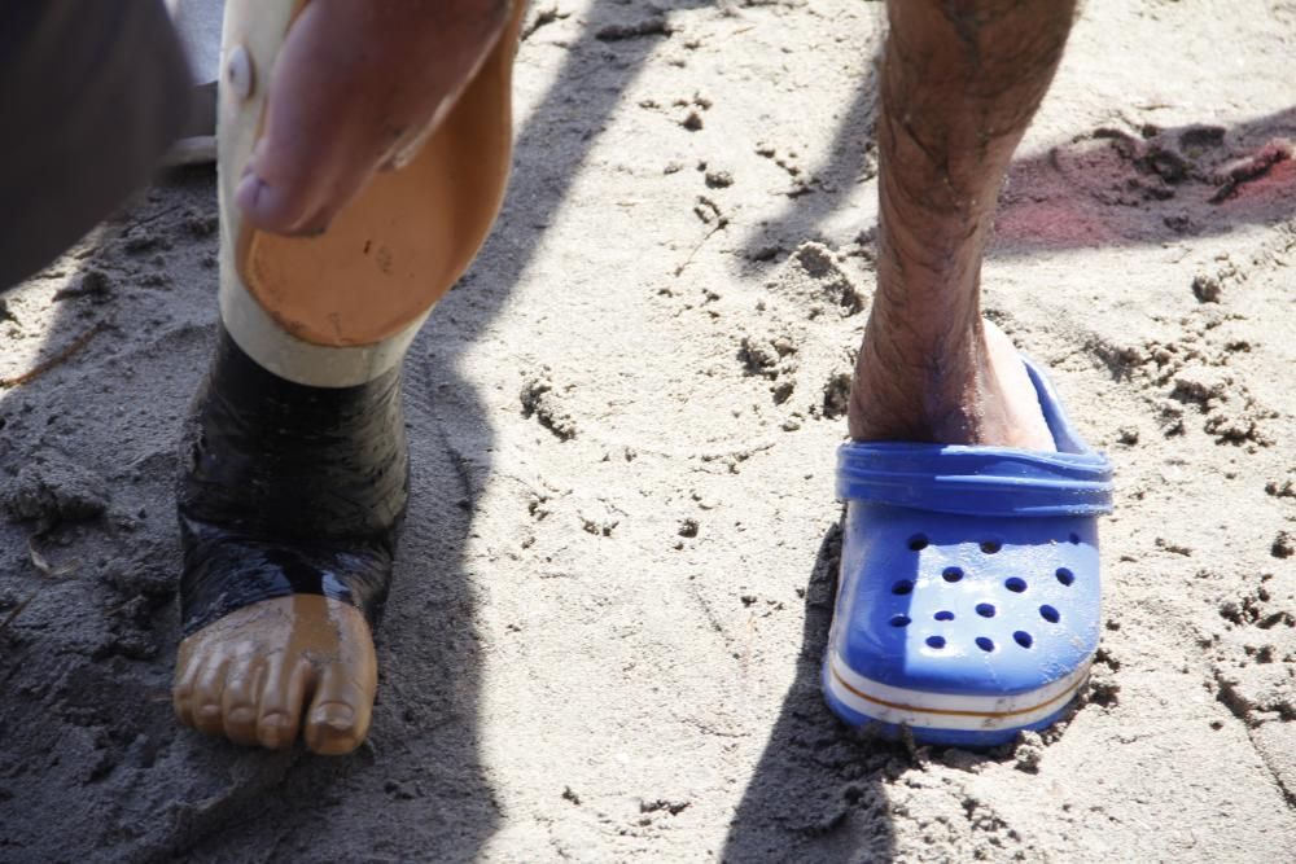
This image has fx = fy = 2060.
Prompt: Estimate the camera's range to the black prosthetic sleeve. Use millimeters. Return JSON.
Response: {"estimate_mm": 918}

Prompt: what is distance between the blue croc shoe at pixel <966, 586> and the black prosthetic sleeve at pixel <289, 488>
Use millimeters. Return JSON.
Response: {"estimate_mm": 303}

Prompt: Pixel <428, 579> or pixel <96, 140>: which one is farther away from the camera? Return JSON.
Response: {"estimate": "pixel <428, 579>"}

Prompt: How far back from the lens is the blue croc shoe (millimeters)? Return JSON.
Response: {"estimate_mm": 904}

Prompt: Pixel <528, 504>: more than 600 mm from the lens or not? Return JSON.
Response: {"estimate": true}

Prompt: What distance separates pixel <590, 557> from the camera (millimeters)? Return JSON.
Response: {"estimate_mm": 980}

